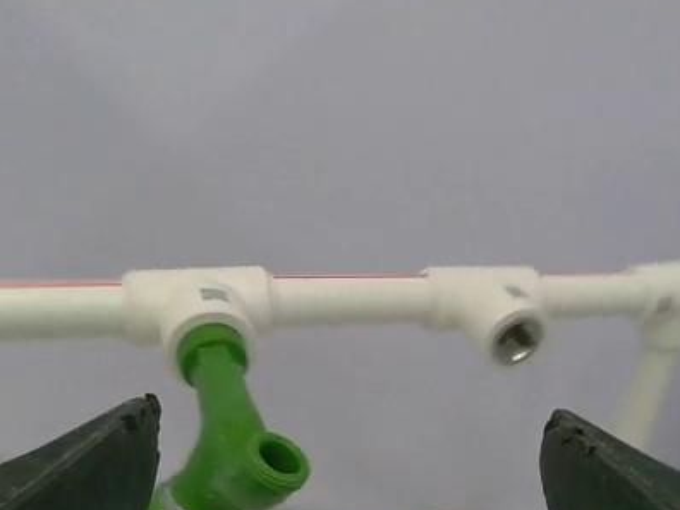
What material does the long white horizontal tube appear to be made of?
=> Plastic
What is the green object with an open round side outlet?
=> A pipe fitting
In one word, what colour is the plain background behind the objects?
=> Grey
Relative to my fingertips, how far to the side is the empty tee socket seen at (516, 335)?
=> 8.0 centimeters right.
